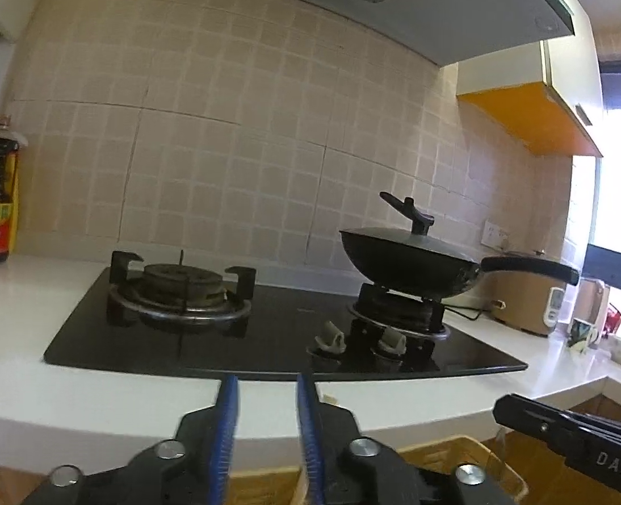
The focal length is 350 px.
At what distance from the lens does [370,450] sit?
71mm

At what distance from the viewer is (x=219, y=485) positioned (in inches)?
2.47

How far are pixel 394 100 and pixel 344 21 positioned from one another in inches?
10.63

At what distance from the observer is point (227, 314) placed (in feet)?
1.530

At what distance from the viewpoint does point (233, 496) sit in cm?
13.7

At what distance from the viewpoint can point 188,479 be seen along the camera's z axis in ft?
0.198

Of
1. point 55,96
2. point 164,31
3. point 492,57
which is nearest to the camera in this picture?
point 55,96

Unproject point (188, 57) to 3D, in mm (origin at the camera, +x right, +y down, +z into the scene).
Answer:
(-264, -467, 689)

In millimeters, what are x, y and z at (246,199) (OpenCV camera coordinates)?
(-148, -126, 799)

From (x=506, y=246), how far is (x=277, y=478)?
1338 mm

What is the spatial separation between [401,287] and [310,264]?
1.060 feet

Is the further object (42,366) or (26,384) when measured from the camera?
(42,366)

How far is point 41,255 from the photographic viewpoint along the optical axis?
61.1cm

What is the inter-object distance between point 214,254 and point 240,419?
0.585 metres

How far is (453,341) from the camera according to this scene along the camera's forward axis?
0.603m

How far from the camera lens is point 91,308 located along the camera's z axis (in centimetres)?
37.2

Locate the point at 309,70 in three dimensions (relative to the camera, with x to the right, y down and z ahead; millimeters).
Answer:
(10, -468, 812)

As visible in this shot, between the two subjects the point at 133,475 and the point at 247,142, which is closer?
the point at 133,475

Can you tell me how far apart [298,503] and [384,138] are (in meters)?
0.926

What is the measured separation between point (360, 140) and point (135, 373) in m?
0.807

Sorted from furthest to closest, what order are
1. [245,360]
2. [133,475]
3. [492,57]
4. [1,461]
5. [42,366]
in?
[492,57] > [245,360] > [42,366] > [1,461] > [133,475]

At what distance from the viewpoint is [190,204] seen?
748 mm
